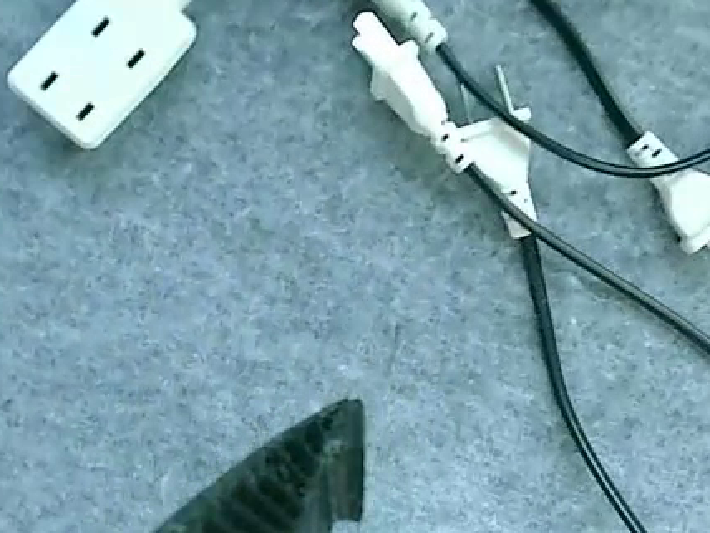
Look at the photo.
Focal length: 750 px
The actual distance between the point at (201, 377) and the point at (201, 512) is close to 0.155 m.
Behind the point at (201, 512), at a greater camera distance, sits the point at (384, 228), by 0.142 m.
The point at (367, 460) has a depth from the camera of 0.250 m.
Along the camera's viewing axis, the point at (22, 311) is 0.252 m out.
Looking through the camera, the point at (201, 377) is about 0.250 m away.
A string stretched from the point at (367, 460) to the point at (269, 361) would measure 0.047 m.
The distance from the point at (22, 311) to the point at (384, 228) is 0.119 m.
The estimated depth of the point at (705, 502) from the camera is 0.244 m.
